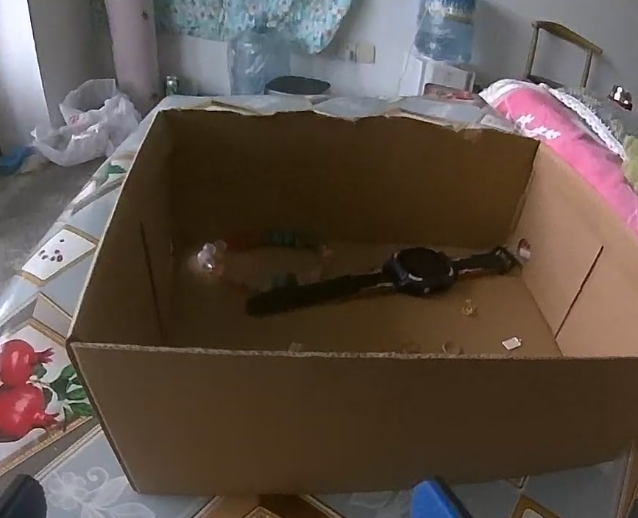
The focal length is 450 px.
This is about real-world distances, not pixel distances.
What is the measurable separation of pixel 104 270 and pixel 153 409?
0.057 metres

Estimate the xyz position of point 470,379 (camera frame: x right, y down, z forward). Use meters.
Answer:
(0.056, 0.040, 0.154)

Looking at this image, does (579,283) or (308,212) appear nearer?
(579,283)

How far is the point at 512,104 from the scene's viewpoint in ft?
2.684

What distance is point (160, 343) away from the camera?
0.254 m

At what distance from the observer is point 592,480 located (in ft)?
0.747

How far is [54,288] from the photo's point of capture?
0.301m

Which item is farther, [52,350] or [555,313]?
[555,313]

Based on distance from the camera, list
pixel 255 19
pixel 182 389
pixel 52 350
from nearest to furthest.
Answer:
pixel 182 389
pixel 52 350
pixel 255 19

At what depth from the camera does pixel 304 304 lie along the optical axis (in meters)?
0.313

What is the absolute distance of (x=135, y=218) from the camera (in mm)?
218

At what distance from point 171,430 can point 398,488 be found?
0.125m

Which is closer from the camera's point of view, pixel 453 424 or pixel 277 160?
pixel 453 424

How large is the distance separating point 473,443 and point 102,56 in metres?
2.145

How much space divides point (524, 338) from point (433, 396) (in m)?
0.197

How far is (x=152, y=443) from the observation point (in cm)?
15.9

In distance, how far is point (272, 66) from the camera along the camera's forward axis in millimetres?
1854

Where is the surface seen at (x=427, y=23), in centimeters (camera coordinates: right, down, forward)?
(50.8, -103.6, 175.3)

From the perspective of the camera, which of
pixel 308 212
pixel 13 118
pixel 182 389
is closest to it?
pixel 182 389

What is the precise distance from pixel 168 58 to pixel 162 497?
2.161 meters

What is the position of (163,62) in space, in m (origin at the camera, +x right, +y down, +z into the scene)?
(-0.680, -0.983, 1.961)

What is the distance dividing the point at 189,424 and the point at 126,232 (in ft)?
0.316

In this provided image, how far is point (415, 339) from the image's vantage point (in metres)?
0.302
